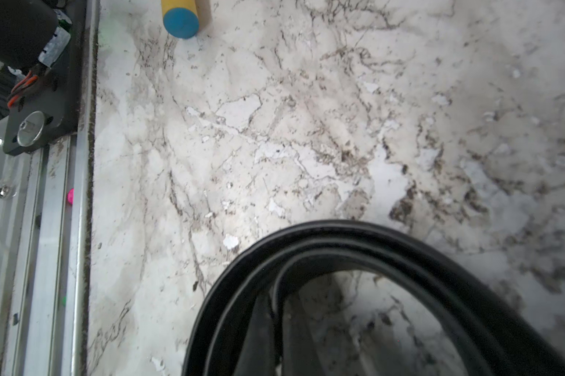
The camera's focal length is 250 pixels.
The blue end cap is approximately 25 millimeters in width.
